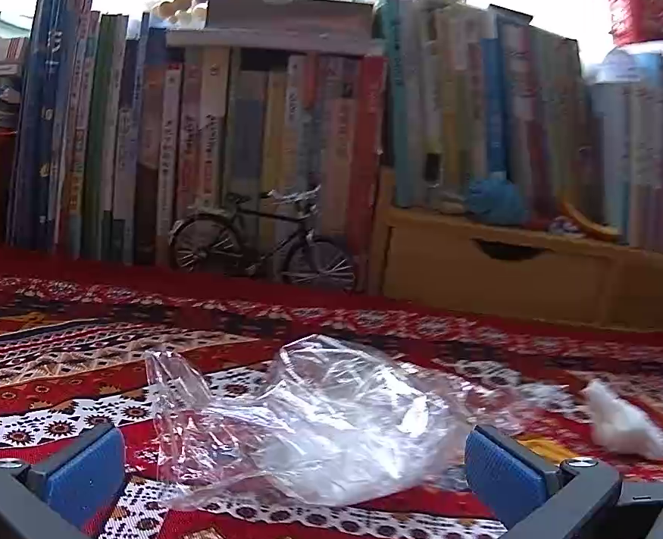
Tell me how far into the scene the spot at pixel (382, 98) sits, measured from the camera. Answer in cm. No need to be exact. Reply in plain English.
From the lens, the spot at pixel (382, 98) is about 50 cm away.
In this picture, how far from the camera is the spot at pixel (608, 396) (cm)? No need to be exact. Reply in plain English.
The distance from the camera to the spot at pixel (608, 396) is 32 cm.
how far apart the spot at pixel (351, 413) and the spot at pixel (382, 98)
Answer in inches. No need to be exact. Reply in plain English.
As the crow flies, the spot at pixel (351, 413) to the spot at pixel (382, 98) is 13 in.
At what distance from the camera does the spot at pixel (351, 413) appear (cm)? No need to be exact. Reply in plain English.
Measured from the camera, the spot at pixel (351, 413) is 24 cm away.
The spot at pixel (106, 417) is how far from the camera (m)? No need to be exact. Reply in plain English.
In camera coordinates, the spot at pixel (106, 417) has a depth of 0.28 m.
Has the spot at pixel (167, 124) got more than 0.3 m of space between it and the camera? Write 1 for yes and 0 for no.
1
